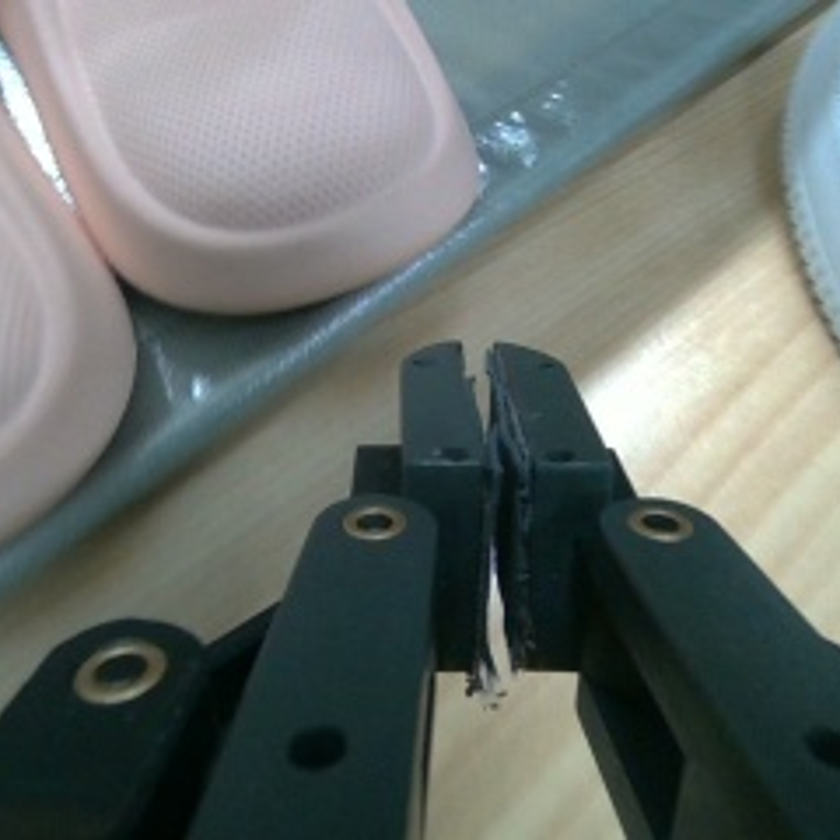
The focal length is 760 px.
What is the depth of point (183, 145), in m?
0.153
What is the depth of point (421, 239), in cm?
16.4
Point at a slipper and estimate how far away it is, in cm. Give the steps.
Location: (253, 124)
Endpoints: (57, 157), (474, 157)
Apparent span = 474 - 57 = 417 px
Actual span ~ 8.8 cm
Distance = focal length * actual span / apparent span = 760 * 8.8 / 417 = 16.0 cm
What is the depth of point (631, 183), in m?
0.201
